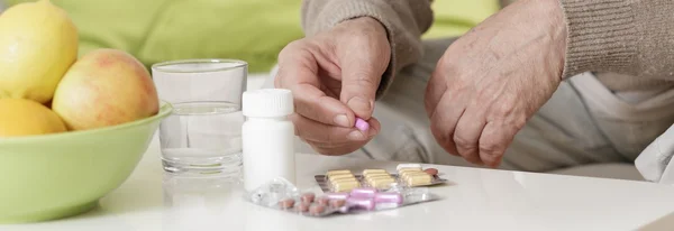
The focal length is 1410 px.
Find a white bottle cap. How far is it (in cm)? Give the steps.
Location: (267, 102)
Endpoints: (243, 103), (292, 102)
Size in pixels = sqrt((292 - 243)^2 + (103 - 102)^2) = 49 px
Physical size: about 3.7 cm
Distance = focal length * physical size / size in pixels = 1410 * 3.7 / 49 = 106.5 cm
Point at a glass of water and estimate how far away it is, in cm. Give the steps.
Location: (202, 114)
Endpoints: (199, 59), (205, 173)
Size in pixels = sqrt((205 - 199)^2 + (173 - 59)^2) = 114 px
Physical size: about 9.3 cm
Distance = focal length * physical size / size in pixels = 1410 * 9.3 / 114 = 115.0 cm
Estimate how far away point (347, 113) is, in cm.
115.1
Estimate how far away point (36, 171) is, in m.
0.987
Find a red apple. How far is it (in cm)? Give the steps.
Location: (105, 91)
Endpoints: (53, 100), (153, 83)
Size in pixels = sqrt((153 - 53)^2 + (100 - 83)^2) = 101 px
Physical size: about 7.3 cm
Distance = focal length * physical size / size in pixels = 1410 * 7.3 / 101 = 101.9 cm
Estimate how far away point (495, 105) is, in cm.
131.4
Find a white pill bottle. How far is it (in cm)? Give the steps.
Location: (267, 137)
Endpoints: (265, 183), (269, 89)
Size in pixels = sqrt((269 - 265)^2 + (183 - 89)^2) = 94 px
Physical size: about 7.1 cm
Distance = focal length * physical size / size in pixels = 1410 * 7.1 / 94 = 106.5 cm
